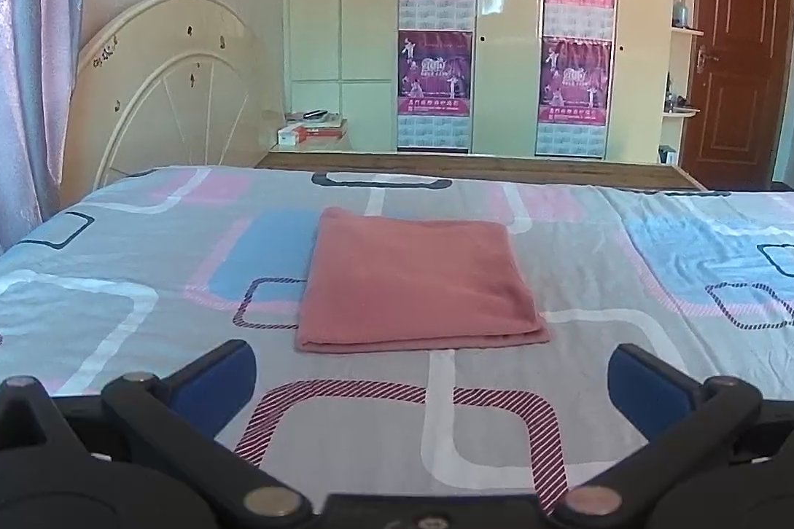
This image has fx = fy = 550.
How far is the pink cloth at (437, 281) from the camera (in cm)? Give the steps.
True size ≈ 23.7 cm
Endpoints: (308, 281), (523, 281)
Apparent size = 523 − 308 = 215 px
Depth = focal length × true size / apparent size = 550 × 23.7 / 215 = 60.6 cm
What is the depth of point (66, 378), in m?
0.410
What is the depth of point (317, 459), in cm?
37.4
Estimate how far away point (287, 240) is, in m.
0.750
